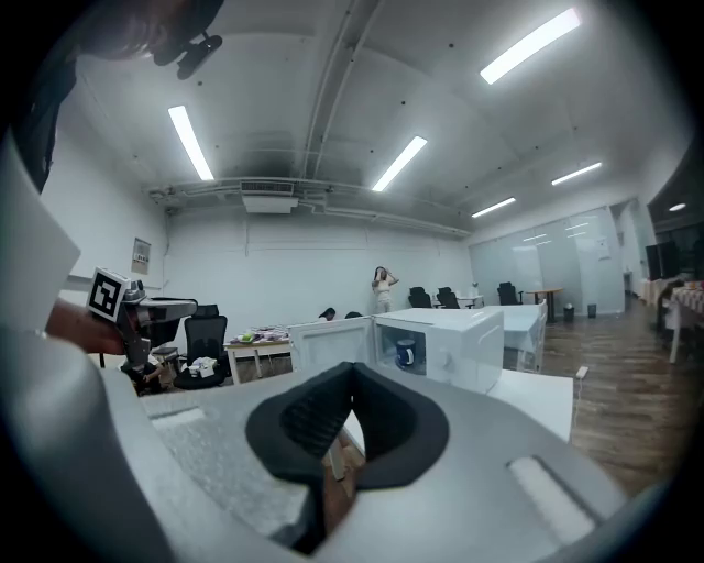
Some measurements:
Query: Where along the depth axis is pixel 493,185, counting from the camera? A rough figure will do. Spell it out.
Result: Three hundred fifty-five centimetres.
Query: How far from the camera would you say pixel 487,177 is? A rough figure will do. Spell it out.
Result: Three hundred thirty-four centimetres.
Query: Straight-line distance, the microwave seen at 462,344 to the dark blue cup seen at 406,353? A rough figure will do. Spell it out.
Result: Thirty-two centimetres.
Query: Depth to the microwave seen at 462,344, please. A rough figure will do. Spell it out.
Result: Thirty-four centimetres.
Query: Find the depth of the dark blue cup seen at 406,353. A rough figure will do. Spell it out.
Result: Sixty-two centimetres.
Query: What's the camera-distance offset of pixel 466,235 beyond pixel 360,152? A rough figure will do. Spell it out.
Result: Two hundred sixty centimetres.
